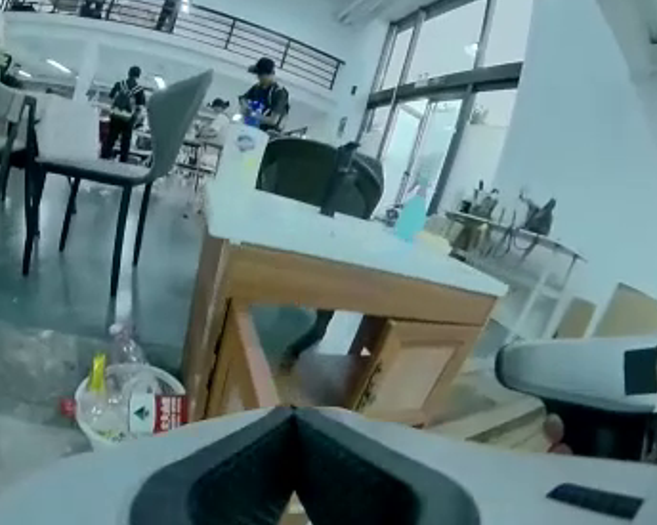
Tell me if pixel <447, 426> is beyond 70 centimetres from the camera. Yes or no?
yes
I'd like the distance from the camera to the cabinet at pixel <331, 306>. Answer in a sentence.
The camera is 41 centimetres from the cabinet at pixel <331, 306>.
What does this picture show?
A tilted view from a gripper camera shows a wooden cabinet with a white top, a bin of plastic bottles, chairs and people in a large, bright indoor space.
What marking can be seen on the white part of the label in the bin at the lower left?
The white part of the label has a dark green triangular or diamond-like mark on it.
Depth of pixel <436, 67> from the viewer? Answer in a sentence.
I'd say 401 centimetres.
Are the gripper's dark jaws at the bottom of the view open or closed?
Closed, with the tips together
Which is nearer in depth, pixel <482, 365> or pixel <331, 252>? Answer in a sentence.
Pixel <331, 252> sits closer.
